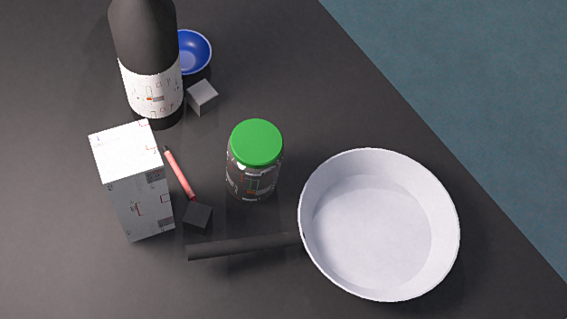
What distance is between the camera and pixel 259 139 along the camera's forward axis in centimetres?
75.1

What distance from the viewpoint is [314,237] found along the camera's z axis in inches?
32.88

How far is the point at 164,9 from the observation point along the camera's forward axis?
2.244 ft

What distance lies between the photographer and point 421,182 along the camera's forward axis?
872 millimetres

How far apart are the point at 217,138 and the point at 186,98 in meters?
0.088

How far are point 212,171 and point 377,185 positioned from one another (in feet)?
0.871

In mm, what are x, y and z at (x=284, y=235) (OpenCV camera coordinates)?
(1, 109, 784)

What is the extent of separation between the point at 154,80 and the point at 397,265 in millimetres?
449

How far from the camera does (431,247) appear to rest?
849mm

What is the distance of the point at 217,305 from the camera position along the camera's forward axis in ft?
2.543

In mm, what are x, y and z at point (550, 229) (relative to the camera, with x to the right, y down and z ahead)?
(797, 212, 1696)

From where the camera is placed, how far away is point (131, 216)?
718 millimetres

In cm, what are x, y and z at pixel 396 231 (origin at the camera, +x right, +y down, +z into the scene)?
(17.3, 11.1, 85.5)

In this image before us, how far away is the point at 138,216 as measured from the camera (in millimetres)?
727

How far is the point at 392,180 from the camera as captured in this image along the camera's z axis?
0.894m

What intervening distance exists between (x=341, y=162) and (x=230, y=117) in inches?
7.95

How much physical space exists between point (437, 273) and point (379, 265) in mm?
82
